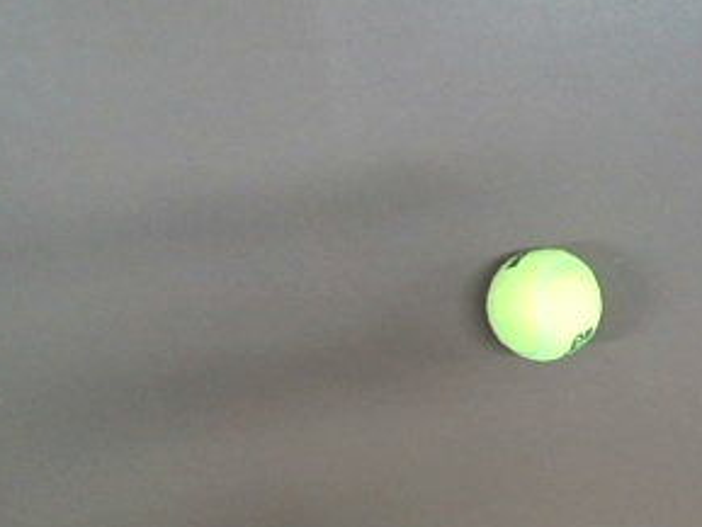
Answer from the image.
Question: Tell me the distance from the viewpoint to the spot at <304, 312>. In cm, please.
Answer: Its depth is about 61.5 cm.

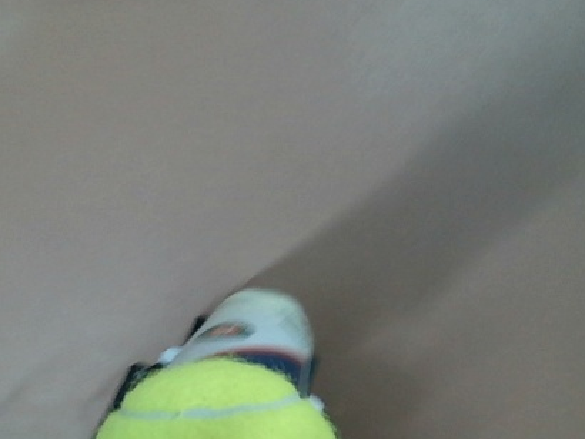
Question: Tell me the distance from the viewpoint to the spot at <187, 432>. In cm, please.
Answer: Its depth is about 12.2 cm.

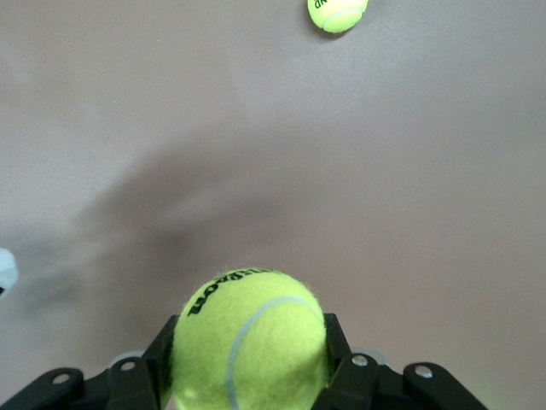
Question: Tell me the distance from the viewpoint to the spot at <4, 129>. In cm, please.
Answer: Its depth is about 48.0 cm.

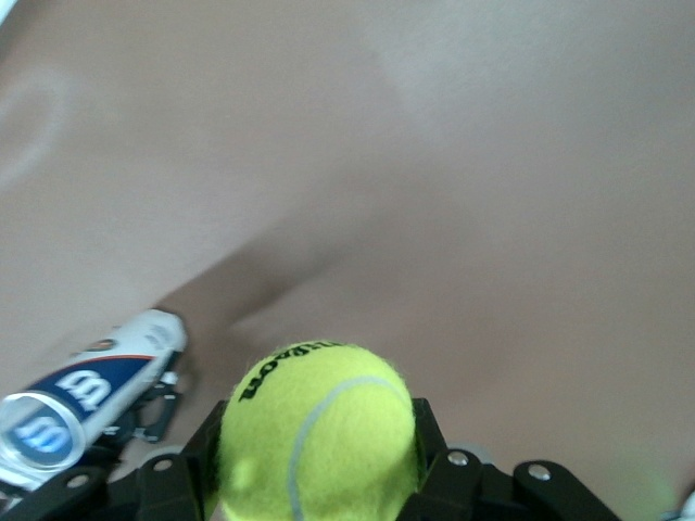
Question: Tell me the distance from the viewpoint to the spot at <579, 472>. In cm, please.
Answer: Its depth is about 56.9 cm.

